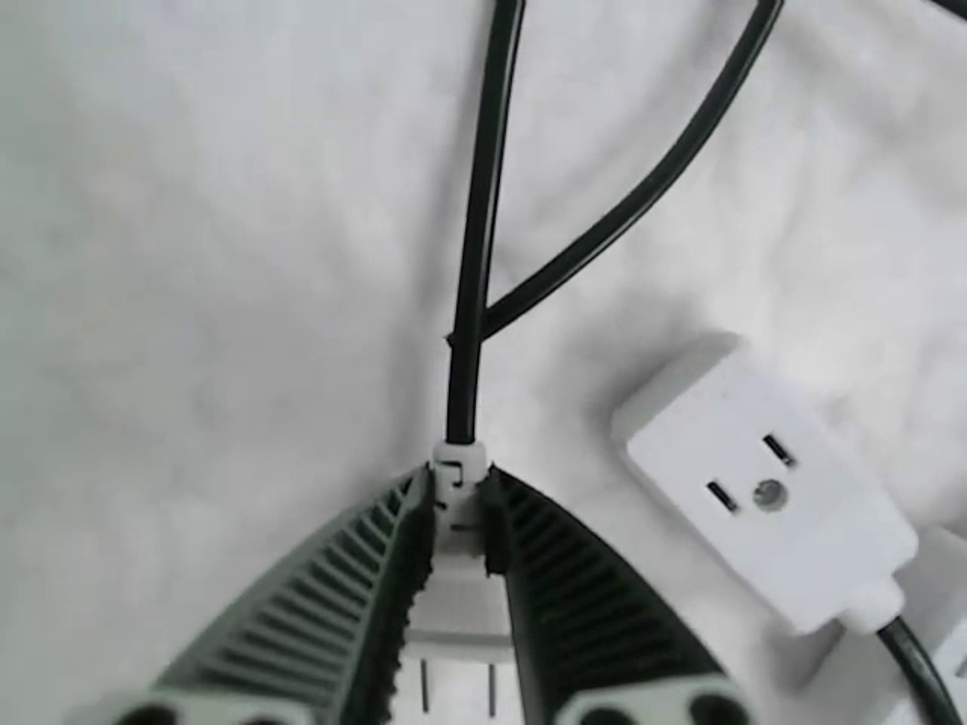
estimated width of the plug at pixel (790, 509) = 32 millimetres
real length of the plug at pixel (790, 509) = 68 millimetres
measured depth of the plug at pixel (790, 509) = 133 millimetres
